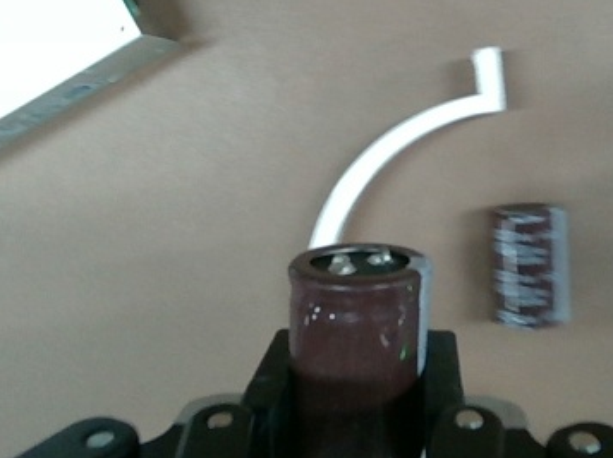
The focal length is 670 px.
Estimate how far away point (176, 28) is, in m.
0.290
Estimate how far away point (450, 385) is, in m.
0.135
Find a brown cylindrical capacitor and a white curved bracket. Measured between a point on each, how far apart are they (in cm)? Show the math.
Brown cylindrical capacitor: at (358, 295), depth ≈ 12.6 cm
White curved bracket: at (488, 100), depth ≈ 25.8 cm
Difference across the image ≈ 6.1 cm
Depth difference = 25.8 - 12.6 = 13.2 cm
Total distance = √(difference across the image² + depth difference²) = √(6.1² + 13.2²) = 14.5 cm
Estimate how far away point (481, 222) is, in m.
0.287
